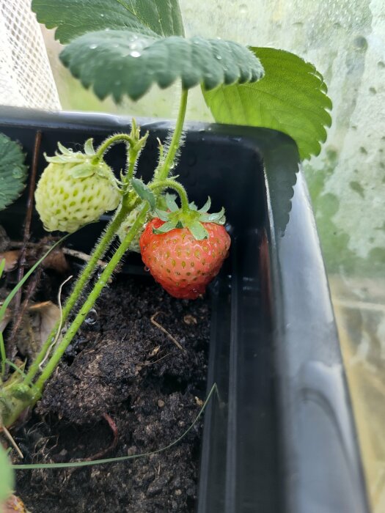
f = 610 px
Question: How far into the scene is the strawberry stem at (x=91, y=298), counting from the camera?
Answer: 21 centimetres

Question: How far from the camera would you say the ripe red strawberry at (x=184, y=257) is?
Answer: 23 centimetres

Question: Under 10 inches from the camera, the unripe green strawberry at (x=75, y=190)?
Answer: yes

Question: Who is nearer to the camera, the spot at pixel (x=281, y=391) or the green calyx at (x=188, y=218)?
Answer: the spot at pixel (x=281, y=391)

